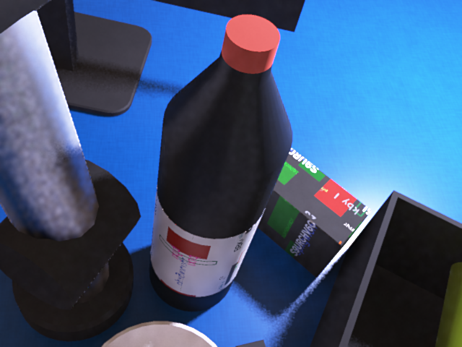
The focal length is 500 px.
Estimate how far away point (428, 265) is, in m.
0.521
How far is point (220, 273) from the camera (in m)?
0.430
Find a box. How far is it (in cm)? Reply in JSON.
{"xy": [310, 215], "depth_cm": 49.3}
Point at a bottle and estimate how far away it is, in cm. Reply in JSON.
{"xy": [218, 168], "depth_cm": 30.5}
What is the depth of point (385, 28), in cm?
82.5
